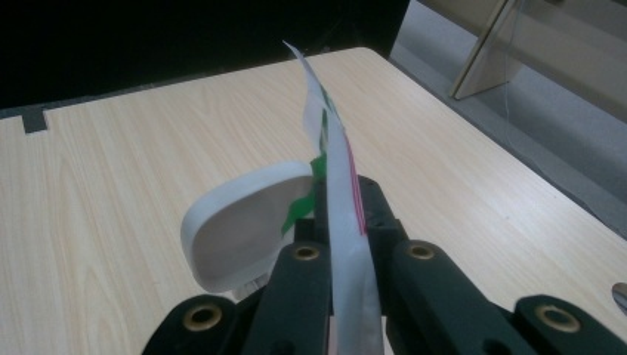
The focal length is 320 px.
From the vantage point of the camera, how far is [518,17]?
1448 millimetres

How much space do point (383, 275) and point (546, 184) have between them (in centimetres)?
48.3

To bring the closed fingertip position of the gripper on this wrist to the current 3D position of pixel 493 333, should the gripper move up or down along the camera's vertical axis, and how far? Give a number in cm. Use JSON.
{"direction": "down", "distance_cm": 1.7}

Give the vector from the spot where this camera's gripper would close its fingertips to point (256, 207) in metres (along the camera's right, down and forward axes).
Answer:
(-0.034, 0.007, 0.030)

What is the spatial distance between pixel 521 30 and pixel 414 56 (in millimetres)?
853

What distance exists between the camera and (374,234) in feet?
0.271

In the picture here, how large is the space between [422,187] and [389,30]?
1185 mm

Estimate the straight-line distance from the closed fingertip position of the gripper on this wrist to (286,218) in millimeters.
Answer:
62

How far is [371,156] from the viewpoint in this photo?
16.86 inches

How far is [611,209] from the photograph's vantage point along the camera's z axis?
1455mm

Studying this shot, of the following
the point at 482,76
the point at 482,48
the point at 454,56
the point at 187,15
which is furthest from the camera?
the point at 454,56

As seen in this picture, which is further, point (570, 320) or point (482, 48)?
point (482, 48)

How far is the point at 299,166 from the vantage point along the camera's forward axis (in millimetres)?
146

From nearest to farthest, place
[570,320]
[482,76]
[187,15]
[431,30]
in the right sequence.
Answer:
[570,320] → [187,15] → [482,76] → [431,30]

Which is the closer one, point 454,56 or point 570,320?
point 570,320

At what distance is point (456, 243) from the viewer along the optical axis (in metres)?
0.356

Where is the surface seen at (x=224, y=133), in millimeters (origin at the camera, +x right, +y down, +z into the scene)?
(-114, -56, 411)

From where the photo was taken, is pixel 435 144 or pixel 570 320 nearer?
pixel 570 320

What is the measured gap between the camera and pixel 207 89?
1.530ft

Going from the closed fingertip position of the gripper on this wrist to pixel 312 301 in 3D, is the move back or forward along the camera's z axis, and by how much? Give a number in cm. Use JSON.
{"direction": "back", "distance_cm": 5.5}

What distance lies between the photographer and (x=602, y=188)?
154.2 cm

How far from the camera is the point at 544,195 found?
1.411 ft

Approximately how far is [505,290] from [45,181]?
0.484 m

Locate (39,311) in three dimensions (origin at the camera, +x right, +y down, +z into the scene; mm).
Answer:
(-215, 105, 251)

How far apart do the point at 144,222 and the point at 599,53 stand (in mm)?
1699

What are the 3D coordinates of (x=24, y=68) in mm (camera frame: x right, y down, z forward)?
(-519, -196, 575)

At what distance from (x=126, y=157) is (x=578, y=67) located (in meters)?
1.702
